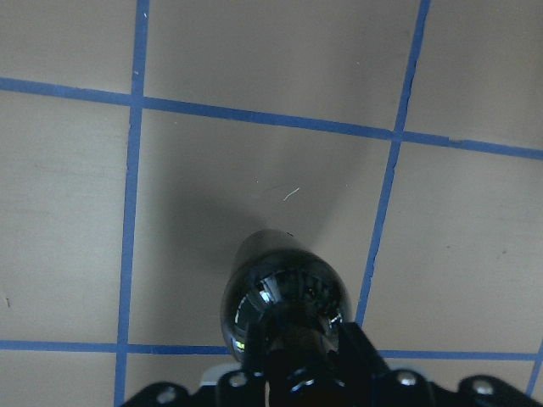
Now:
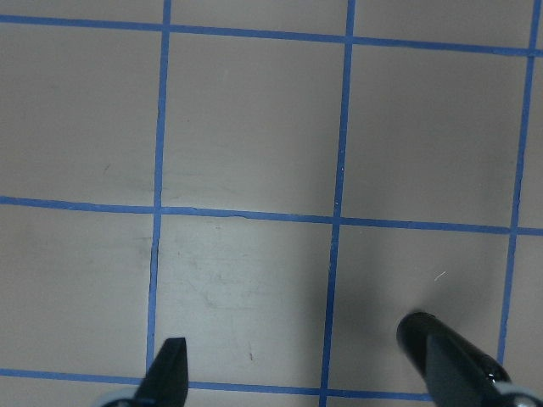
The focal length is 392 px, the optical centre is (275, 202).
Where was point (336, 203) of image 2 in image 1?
[135, 73]
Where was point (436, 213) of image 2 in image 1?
[291, 101]
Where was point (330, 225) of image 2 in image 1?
[126, 109]
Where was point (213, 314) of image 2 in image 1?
out of view
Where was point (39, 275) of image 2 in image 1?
out of view
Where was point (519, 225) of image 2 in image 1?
[406, 128]
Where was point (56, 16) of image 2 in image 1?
out of view
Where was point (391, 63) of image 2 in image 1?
out of view
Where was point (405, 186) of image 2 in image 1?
[247, 55]
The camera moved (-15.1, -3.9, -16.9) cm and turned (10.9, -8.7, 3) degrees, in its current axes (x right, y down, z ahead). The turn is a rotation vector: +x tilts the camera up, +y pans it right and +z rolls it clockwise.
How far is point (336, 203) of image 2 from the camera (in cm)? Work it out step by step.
Same point in image 1: (135, 73)
Lens distortion: small
Corrected for the turn = (135, 73) rotated by (-10.9, 8.7, -3) degrees = (199, 161)
Parallax in x = 199 - 336 = -137 px
Pixels from centre = 199 - 275 = -76 px
Depth = (focal length * move right - pixels from centre * move ahead) / parallax = (392 * (-15.1) - (-76) * (-16.9)) / (-137) = (-5919.2 - 1284.4) / (-137) = -7203.6 / (-137) = 52.6 cm
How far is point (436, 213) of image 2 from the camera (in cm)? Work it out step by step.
Same point in image 1: (291, 101)
Lens distortion: small
Corrected for the turn = (291, 101) rotated by (-10.9, 8.7, -3) degrees = (347, 175)
Parallax in x = 347 - 436 = -89 px
Pixels from centre = 347 - 275 = 72 px
Depth = (focal length * move right - pixels from centre * move ahead) / parallax = (392 * (-15.1) - 72 * (-16.9)) / (-89) = (-5919.2 - (-1216.8)) / (-89) = -4702.4 / (-89) = 52.8 cm
